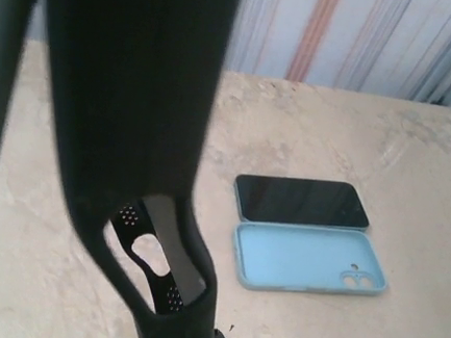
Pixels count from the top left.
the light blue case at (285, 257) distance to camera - 41.0cm.
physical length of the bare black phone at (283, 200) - 14.6cm.
